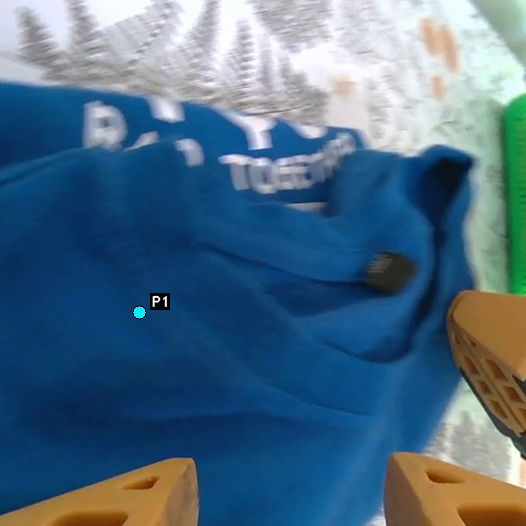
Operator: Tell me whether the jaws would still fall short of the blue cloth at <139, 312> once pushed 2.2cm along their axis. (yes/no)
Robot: Yes.
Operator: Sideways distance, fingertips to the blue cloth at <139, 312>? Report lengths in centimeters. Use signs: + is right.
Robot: -3.7
